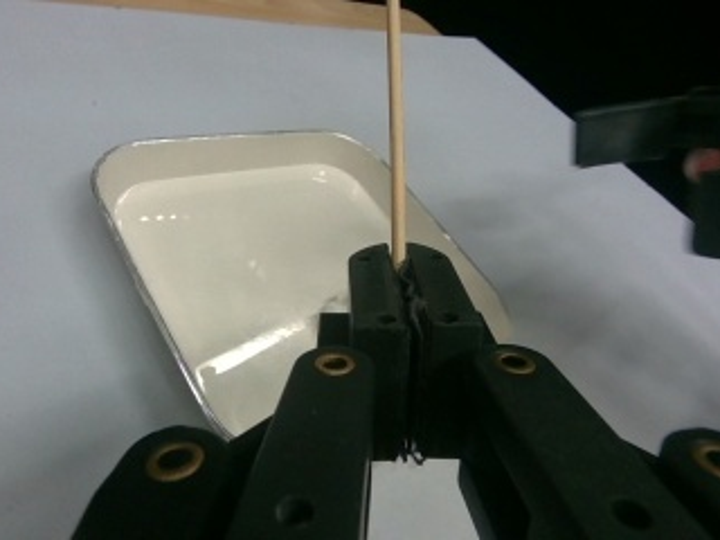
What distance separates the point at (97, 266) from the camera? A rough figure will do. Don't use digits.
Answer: One hundred eighty millimetres
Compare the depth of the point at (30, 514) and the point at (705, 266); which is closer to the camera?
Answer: The point at (30, 514)
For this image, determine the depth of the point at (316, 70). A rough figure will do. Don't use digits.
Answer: Three hundred fifty-one millimetres
